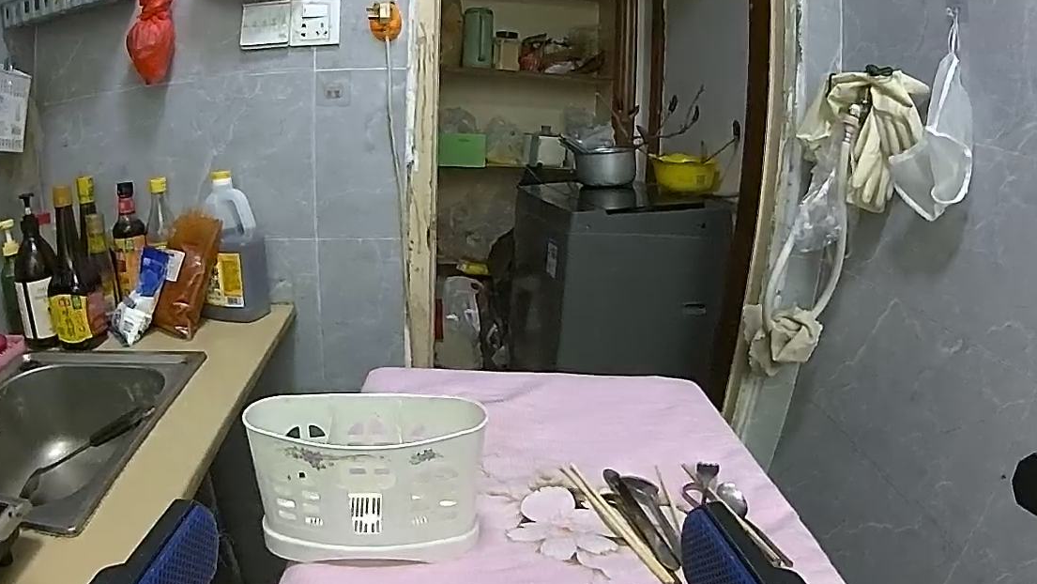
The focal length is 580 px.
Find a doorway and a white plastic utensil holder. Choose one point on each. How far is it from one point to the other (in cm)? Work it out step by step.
Doorway: at (601, 112), depth ~ 215.3 cm
White plastic utensil holder: at (366, 478), depth ~ 41.6 cm
Gap in the image plane ~ 123.2 cm
Depth gap = 215.3 - 41.6 = 173.7 cm
Straight-line distance = sqrt(gap in the image plane**2 + depth gap**2) = sqrt(123.2**2 + 173.7**2) = 213.0 cm
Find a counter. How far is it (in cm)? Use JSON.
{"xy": [103, 534], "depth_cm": 43.7}
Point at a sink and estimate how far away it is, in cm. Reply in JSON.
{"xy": [56, 422], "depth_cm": 75.8}
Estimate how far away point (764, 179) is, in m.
1.02
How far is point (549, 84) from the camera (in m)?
2.14
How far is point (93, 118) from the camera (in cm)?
86.6
